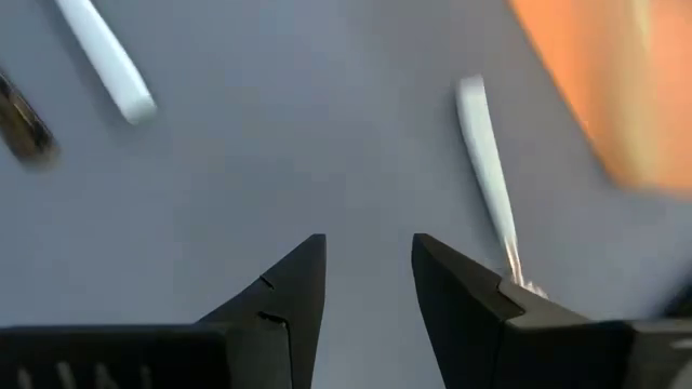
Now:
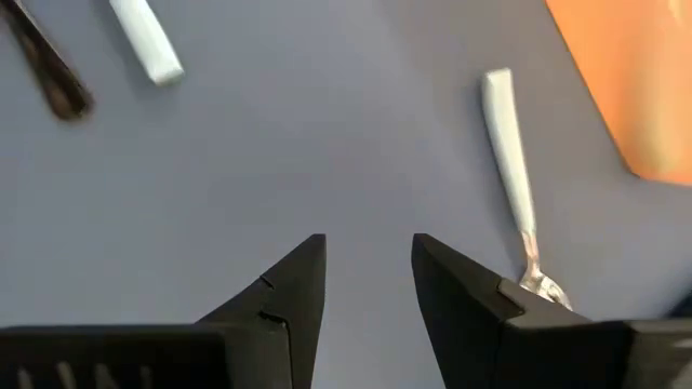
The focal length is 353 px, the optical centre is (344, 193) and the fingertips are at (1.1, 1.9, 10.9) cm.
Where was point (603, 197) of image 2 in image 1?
[584, 201]
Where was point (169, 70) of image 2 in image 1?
[140, 105]
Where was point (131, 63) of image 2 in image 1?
[100, 94]
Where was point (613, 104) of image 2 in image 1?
[587, 107]
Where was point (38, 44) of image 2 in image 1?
[8, 96]
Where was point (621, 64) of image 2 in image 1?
[590, 66]
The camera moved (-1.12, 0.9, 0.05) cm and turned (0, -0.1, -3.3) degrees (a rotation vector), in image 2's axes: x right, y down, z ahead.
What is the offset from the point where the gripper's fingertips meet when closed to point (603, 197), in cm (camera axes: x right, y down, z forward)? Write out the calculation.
In image 1: (584, 201)
Lens distortion: small
Without the rotation = (584, 201) rotated by (0, 0.1, 3.3) degrees = (584, 215)
Disparity in x = 584 - 603 = -19 px
Pixels from centre = 584 - 344 = 240 px
Depth = (focal length * move right - pixels from centre * move ahead) / disparity = (353 * (-1.12) - 240 * 0.05) / (-19) = (-395.36 - 12) / (-19) = -407.36 / (-19) = 21.4 cm
Right of the camera ~ 16.0 cm
Down from the camera ~ 0.2 cm
From the fingertips = (right, down, depth) - fingertips = (16.0, 0.2, 21.4) - (1.1, 1.9, 10.9) = (14.9, -1.7, 10.5) cm
Between the fingers? no
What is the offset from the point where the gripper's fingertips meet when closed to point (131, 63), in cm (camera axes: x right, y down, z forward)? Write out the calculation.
In image 1: (100, 94)
Lens distortion: small
Without the rotation = (100, 94) rotated by (0, 0.1, 3.3) degrees = (107, 80)
Disparity in x = 107 - 131 = -24 px
Pixels from centre = 107 - 344 = -237 px
Depth = (focal length * move right - pixels from centre * move ahead) / disparity = (353 * (-1.12) - (-237) * 0.05) / (-24) = (-395.36 - (-11.85)) / (-24) = -383.51 / (-24) = 16.0 cm
Right of the camera ~ -9.8 cm
Down from the camera ~ -6.0 cm
From the fingertips = (right, down, depth) - fingertips = (-9.8, -6.0, 16.0) - (1.1, 1.9, 10.9) = (-10.9, -7.9, 5.1) cm
Between the fingers? no
